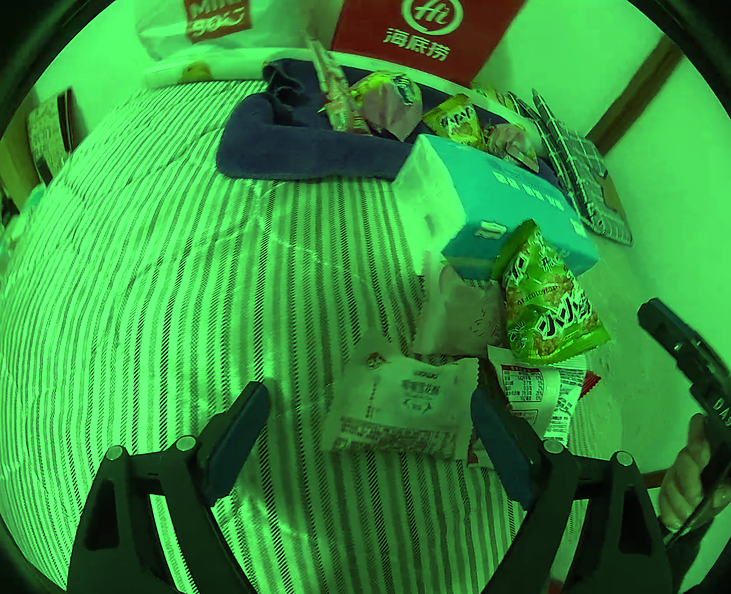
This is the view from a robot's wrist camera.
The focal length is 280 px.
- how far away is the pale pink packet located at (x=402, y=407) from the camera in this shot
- 113 millimeters
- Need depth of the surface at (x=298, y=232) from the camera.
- 160 millimeters
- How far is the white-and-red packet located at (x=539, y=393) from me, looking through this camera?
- 119 millimeters
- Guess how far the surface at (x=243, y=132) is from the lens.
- 144 millimeters
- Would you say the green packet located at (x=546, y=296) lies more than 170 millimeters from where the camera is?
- No
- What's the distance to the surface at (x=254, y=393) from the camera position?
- 97 millimeters
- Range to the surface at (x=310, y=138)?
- 154 millimeters
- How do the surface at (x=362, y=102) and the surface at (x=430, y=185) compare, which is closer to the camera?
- The surface at (x=430, y=185)
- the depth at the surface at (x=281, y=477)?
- 102 millimeters
